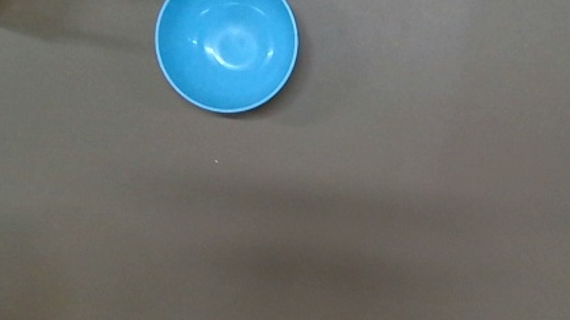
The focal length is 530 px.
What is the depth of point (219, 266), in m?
0.57
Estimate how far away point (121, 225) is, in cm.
56.6
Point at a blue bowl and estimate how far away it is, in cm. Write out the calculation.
Location: (227, 34)
Endpoints: (155, 40), (297, 40)
Size in pixels = 297 - 155 = 142 px
Actual size: about 13.6 cm
Depth = focal length * actual size / size in pixels = 530 * 13.6 / 142 = 50.8 cm
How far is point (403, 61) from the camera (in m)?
0.55
